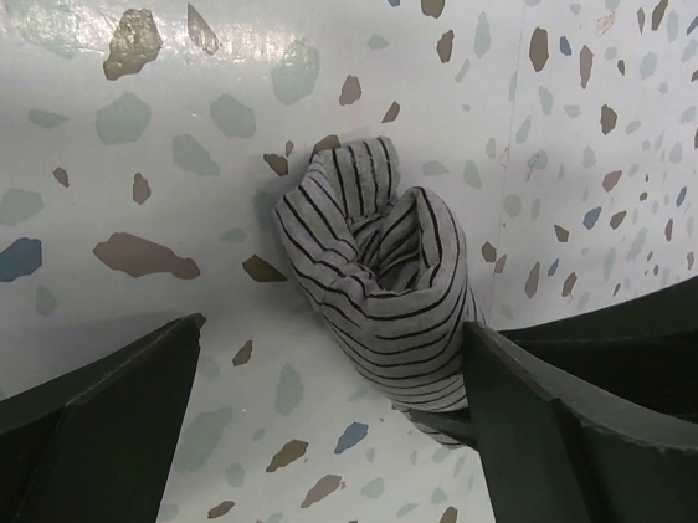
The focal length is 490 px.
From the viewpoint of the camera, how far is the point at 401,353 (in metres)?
0.144

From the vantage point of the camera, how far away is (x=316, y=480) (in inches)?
8.36

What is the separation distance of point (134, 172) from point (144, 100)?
0.066ft

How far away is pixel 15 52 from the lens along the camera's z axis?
0.378ft

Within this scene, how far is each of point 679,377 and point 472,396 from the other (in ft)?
0.213

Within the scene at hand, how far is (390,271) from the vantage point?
16.1 cm

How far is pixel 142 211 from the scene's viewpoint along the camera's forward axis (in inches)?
5.57

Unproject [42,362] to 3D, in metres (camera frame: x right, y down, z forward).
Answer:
(-0.087, 0.028, 0.137)

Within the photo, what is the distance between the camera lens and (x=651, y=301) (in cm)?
14.9

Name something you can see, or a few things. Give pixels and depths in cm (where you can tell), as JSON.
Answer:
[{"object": "speckled table", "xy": [137, 113], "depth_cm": 13.4}, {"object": "underwear", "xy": [378, 273]}]

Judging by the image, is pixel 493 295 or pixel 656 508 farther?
pixel 493 295

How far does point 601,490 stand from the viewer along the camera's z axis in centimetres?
6.8

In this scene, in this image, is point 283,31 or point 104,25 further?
point 283,31

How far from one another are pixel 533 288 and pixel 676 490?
227 millimetres

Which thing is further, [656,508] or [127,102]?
[127,102]

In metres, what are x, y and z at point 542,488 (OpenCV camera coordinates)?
(0.035, 0.042, 0.088)

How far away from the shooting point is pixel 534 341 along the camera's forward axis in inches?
6.66

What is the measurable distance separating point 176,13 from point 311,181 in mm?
61
